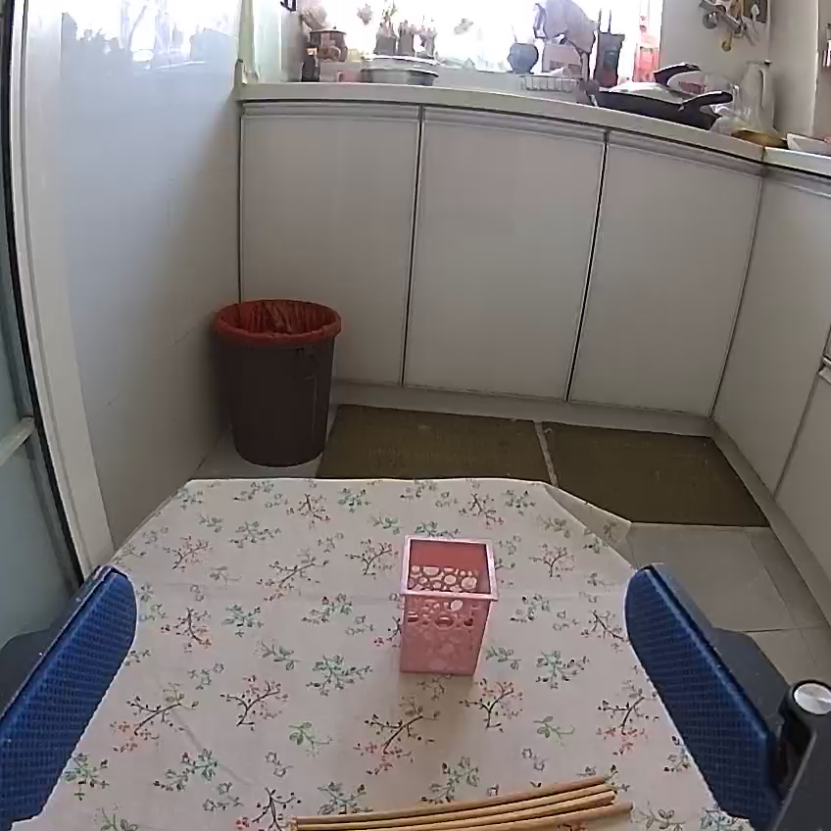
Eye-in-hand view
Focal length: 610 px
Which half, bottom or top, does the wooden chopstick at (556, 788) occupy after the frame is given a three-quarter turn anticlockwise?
bottom
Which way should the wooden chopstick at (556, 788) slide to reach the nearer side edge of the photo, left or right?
right
